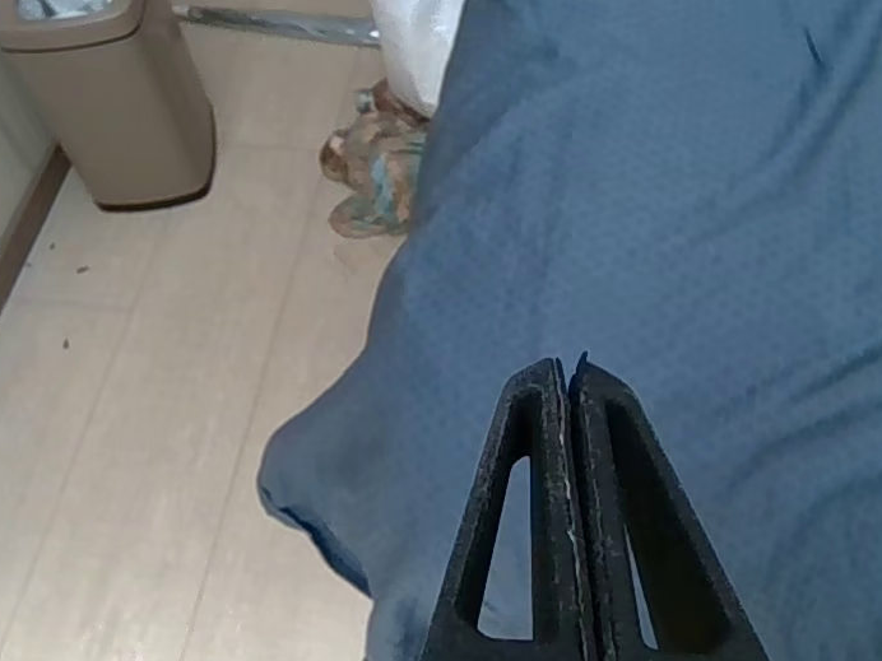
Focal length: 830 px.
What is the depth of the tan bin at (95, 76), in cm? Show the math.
Real size ~ 22.7 cm
Edge pixels: (31, 100), (186, 44)
Apparent size = sqrt((186 - 31)**2 + (100 - 44)**2) = 165 px
Distance = focal length * real size / apparent size = 830 * 22.7 / 165 = 114.2 cm
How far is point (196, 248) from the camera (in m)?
1.321
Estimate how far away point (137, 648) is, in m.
1.064
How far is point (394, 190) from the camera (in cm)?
125.6
